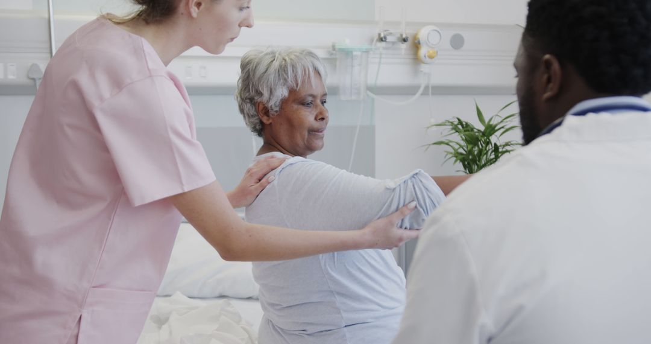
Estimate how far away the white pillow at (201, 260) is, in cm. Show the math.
Edges: (157, 293), (258, 293)
Physical size ≈ 39.2 cm
Size in the image = 258 - 157 = 101 px
Focal length ≈ 680 px
Depth = focal length · physical size / size in the image = 680 · 39.2 / 101 = 263.9 cm
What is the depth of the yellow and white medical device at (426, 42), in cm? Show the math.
Edges: (428, 25), (428, 64)
Physical size ≈ 17.0 cm
Size in the image = 64 - 25 = 39 px
Depth = focal length · physical size / size in the image = 680 · 17.0 / 39 = 296.4 cm
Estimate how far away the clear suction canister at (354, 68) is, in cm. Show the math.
Edges: (352, 44), (352, 100)
Physical size ≈ 24.0 cm
Size in the image = 100 - 44 = 56 px
Depth = focal length · physical size / size in the image = 680 · 24.0 / 56 = 291.4 cm
